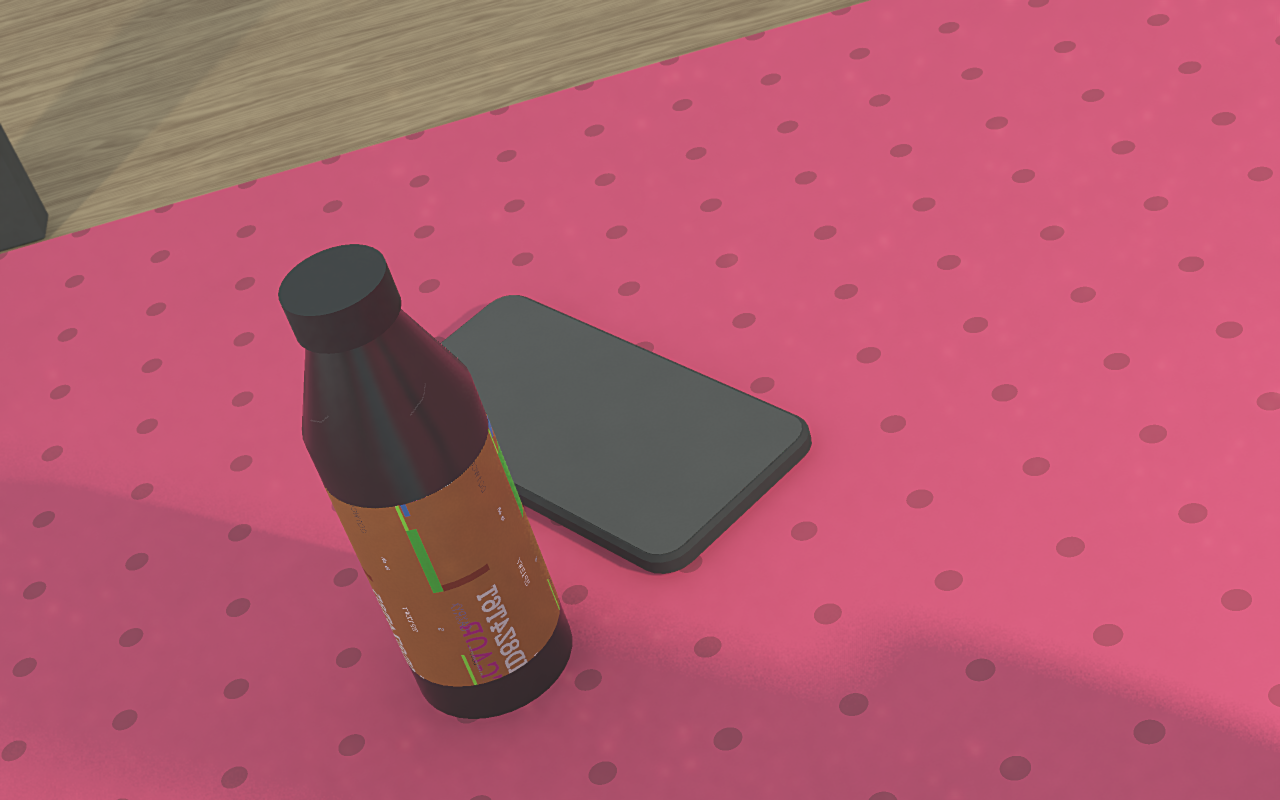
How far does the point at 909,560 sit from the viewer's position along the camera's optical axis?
0.649m

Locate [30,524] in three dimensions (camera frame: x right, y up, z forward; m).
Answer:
(-0.218, -0.045, 0.770)

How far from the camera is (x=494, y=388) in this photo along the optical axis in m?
0.749

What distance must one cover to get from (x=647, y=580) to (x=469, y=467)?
3.95 inches

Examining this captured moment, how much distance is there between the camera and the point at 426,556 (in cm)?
59.9

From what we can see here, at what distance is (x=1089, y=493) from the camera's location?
2.137 feet

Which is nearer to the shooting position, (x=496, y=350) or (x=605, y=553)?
(x=605, y=553)

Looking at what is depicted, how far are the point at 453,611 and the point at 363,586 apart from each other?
0.311ft

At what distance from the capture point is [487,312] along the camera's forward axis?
784mm

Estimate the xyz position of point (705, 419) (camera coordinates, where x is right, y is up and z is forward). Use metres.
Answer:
(0.022, -0.006, 0.709)

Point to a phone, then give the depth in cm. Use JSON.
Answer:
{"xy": [621, 433], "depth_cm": 71.4}

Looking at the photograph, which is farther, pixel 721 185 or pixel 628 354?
pixel 721 185

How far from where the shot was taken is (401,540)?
59.6cm

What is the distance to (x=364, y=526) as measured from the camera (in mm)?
596

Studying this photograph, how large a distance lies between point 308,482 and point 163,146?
1661mm

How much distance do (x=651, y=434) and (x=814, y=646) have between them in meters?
0.109

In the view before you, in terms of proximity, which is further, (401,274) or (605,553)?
(401,274)

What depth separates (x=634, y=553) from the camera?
0.671 metres
